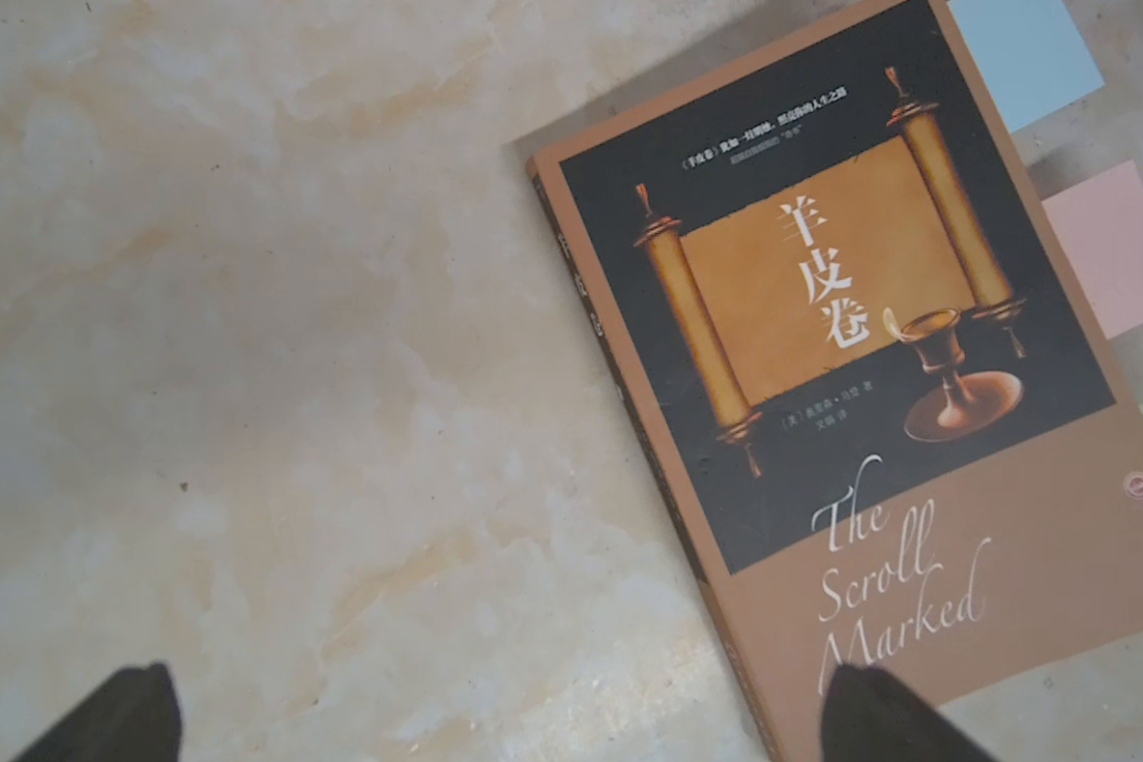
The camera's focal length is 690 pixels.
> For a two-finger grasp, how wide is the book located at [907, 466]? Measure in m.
~0.145 m
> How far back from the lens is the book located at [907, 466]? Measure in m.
~0.216 m
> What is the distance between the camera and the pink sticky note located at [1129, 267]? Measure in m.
~0.259 m
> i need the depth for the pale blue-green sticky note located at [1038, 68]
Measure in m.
~0.243 m
